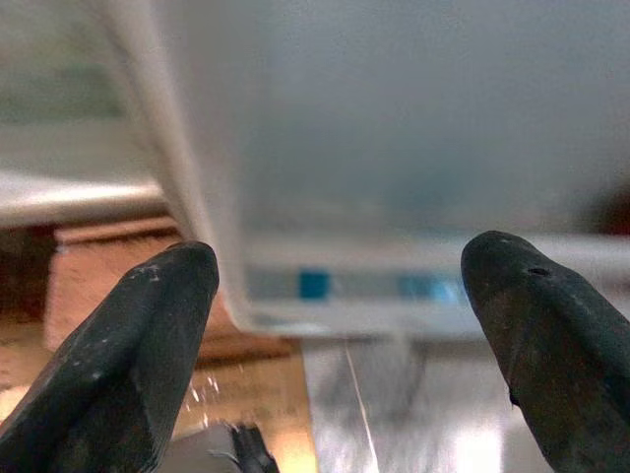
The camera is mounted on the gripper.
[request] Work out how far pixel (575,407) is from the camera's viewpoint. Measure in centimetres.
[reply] roughly 6.1 centimetres
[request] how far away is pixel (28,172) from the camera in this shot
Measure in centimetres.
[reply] roughly 34.9 centimetres
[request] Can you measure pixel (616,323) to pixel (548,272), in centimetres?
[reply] roughly 1.4 centimetres
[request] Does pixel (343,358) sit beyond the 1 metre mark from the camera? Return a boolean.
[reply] false
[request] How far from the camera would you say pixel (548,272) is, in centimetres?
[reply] roughly 7.3 centimetres
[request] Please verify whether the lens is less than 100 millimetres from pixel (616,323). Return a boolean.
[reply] true
